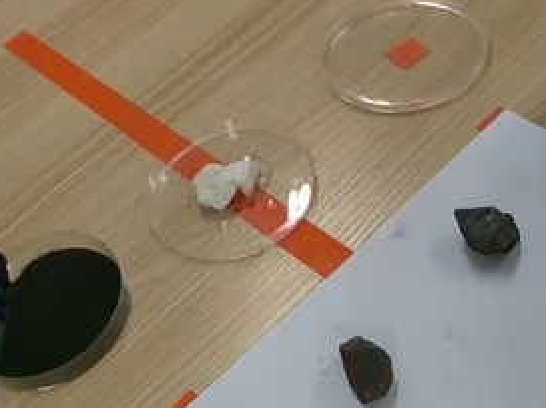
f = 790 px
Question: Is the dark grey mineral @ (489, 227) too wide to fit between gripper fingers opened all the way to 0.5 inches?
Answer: yes

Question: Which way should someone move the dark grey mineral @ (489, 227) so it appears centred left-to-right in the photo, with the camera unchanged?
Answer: left

